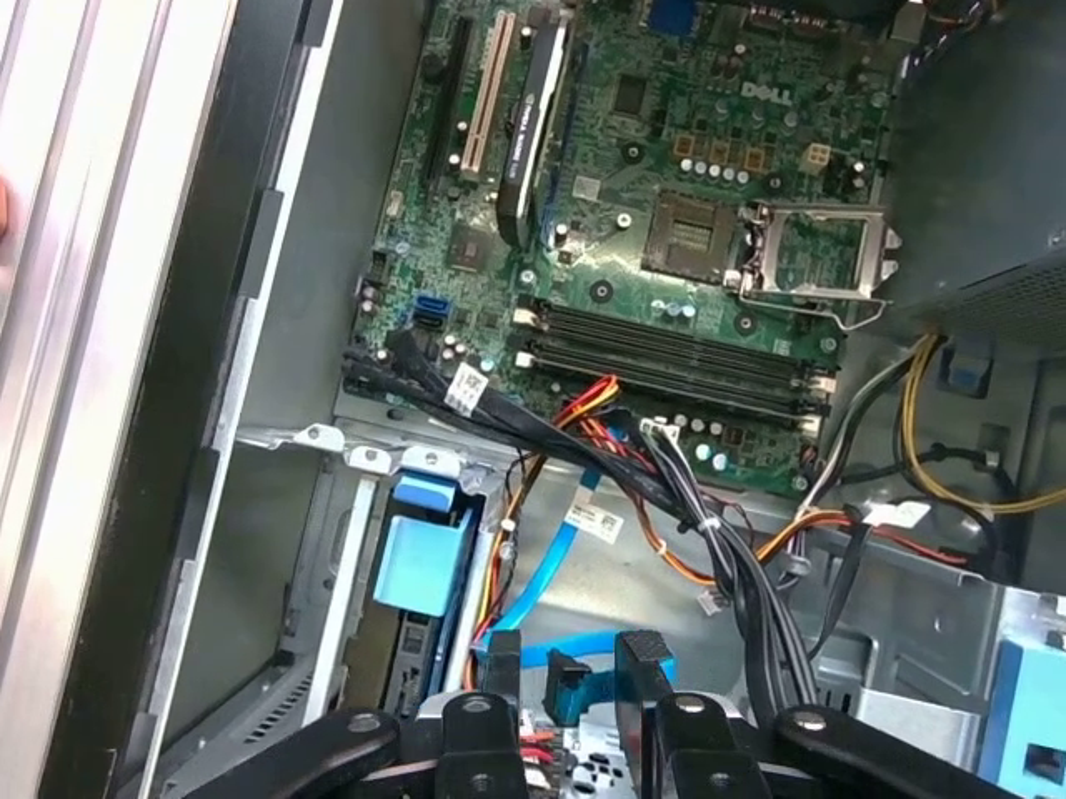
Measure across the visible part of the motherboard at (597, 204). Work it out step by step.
Actual size ≈ 25.0 cm
Endpoints: (398, 152), (881, 279)
Apparent size = √((881 - 398)² + (279 - 152)²) = 499 px
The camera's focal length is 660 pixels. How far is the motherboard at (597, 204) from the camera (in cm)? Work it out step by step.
Depth = focal length · actual size / apparent size = 660 · 25.0 / 499 = 33.1 cm
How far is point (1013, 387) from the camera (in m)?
0.34
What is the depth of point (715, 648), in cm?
34.7
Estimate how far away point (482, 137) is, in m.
0.33
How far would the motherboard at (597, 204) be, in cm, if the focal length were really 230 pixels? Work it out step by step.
Depth = focal length · actual size / apparent size = 230 · 25.0 / 499 = 11.5 cm
